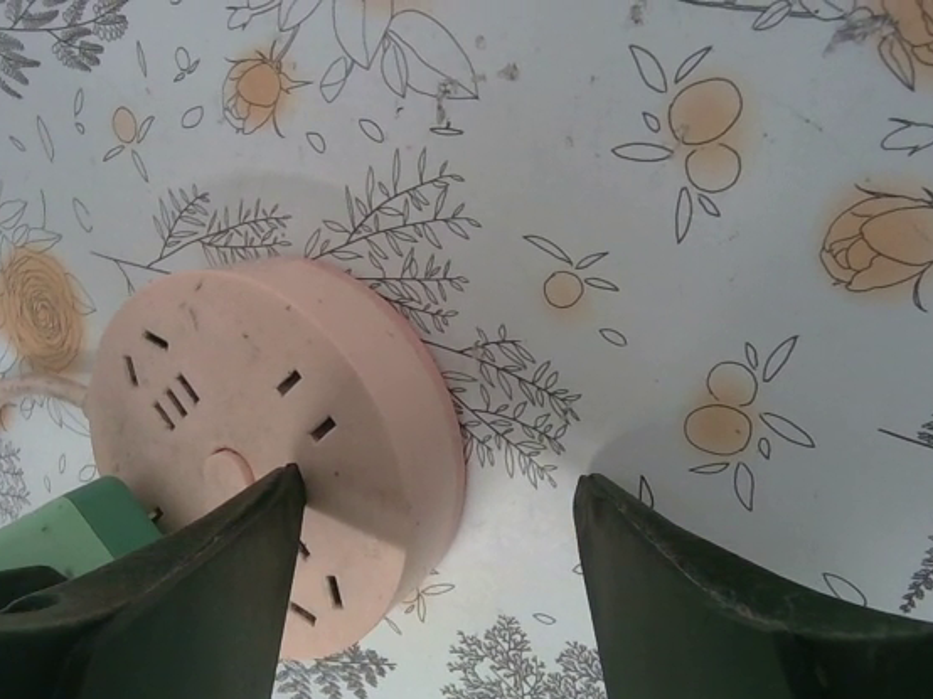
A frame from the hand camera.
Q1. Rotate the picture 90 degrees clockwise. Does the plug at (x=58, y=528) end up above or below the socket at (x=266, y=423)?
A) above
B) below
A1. A

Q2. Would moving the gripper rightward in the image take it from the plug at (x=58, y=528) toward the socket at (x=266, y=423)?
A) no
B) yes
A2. B

